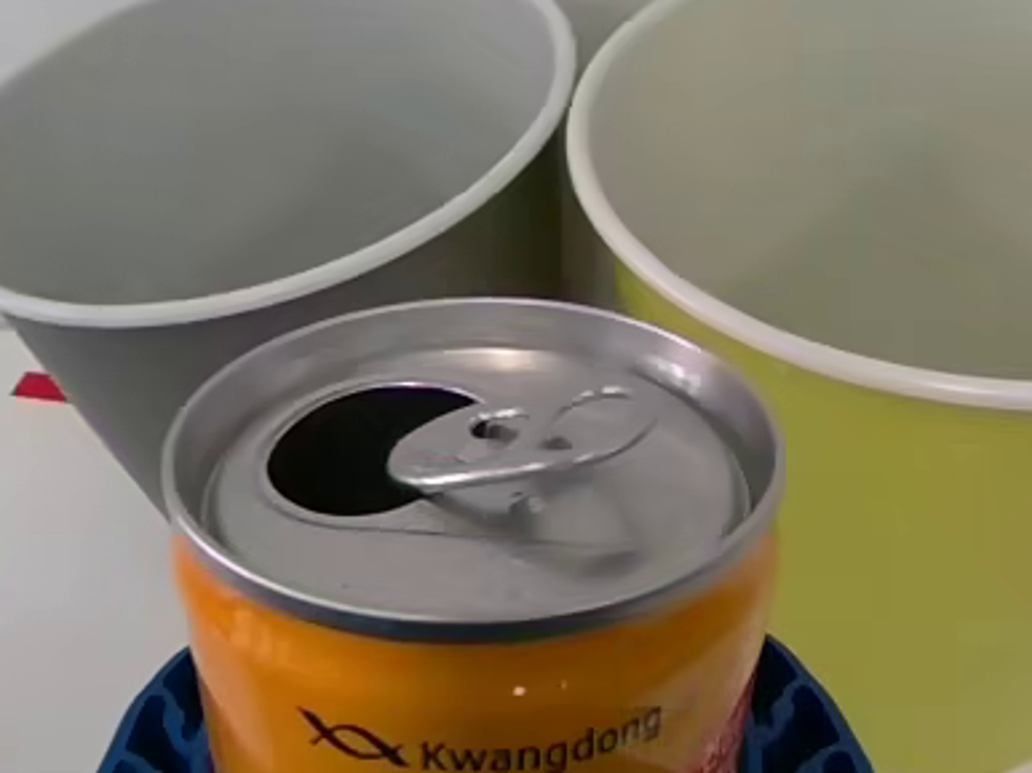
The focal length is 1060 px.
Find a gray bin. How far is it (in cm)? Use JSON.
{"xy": [247, 159], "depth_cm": 44.1}
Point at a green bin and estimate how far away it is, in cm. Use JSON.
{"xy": [872, 252], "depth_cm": 39.8}
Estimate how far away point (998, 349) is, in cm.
40.7
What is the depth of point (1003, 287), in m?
0.39
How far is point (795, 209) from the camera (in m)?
0.39
